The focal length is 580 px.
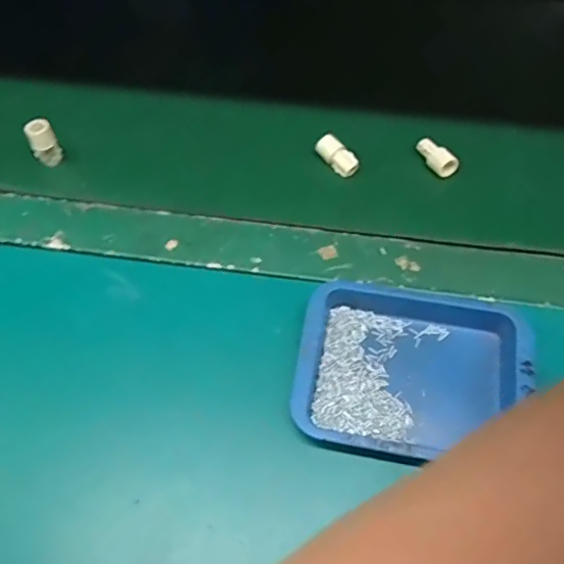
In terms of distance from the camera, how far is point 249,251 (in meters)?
0.469

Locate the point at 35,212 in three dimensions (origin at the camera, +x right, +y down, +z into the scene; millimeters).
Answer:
(-210, -60, 491)

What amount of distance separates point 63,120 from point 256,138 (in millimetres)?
203

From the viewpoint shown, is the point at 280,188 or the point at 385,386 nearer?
the point at 385,386

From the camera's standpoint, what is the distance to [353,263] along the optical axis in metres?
0.463

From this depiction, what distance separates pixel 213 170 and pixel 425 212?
223 millimetres

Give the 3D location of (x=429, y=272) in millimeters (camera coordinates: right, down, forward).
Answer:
(117, -8, 458)

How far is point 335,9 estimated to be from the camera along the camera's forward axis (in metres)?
0.686

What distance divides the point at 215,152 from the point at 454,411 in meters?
0.358

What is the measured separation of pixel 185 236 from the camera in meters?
0.477

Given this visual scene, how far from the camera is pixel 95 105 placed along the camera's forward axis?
1.989 ft

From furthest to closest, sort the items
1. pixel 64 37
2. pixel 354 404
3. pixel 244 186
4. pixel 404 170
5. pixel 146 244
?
pixel 64 37 → pixel 244 186 → pixel 404 170 → pixel 146 244 → pixel 354 404

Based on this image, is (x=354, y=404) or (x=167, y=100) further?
(x=167, y=100)

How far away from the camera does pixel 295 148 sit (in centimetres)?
58.0

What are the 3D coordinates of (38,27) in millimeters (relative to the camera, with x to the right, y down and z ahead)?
(-334, -350, 790)

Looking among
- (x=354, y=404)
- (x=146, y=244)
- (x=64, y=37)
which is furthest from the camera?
(x=64, y=37)

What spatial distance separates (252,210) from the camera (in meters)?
0.596

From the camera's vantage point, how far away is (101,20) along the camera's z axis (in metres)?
0.773

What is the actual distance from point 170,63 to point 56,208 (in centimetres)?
37.0

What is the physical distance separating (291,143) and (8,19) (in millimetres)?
489

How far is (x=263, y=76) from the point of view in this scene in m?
0.763

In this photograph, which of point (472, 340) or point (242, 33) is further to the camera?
point (242, 33)

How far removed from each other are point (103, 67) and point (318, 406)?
62.1 cm
